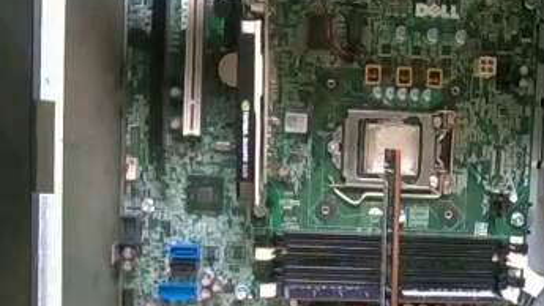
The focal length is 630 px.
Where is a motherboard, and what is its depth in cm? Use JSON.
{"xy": [257, 131], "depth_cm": 30.2}
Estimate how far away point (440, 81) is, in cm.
37.1
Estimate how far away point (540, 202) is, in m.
0.398
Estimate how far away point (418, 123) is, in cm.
37.3
